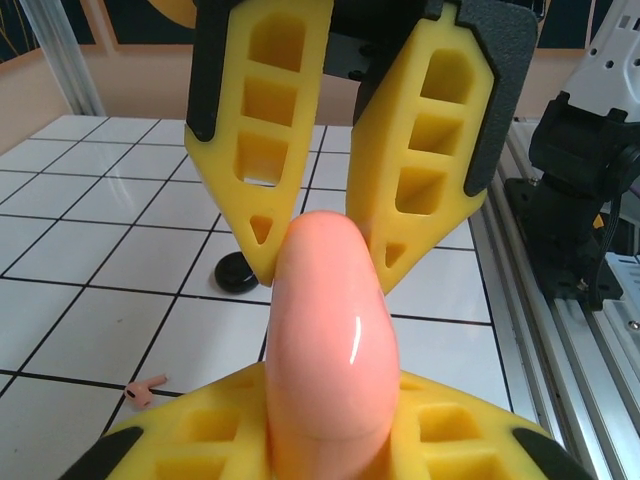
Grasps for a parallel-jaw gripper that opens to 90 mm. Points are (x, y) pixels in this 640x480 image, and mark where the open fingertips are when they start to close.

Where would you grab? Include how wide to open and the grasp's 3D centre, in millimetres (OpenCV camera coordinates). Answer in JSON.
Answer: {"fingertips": [[120, 390], [164, 399]], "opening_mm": 39, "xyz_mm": [-138, 120, 309]}

